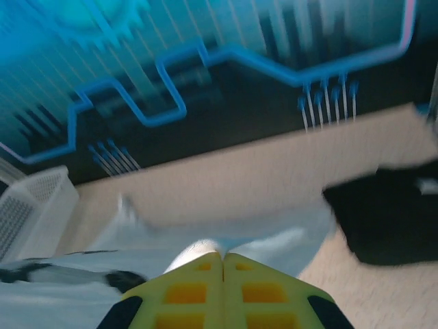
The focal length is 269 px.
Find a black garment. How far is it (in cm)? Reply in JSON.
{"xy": [386, 219], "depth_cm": 40.2}
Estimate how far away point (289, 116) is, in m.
0.637
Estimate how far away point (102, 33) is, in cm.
52.6
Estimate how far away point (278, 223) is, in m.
0.531
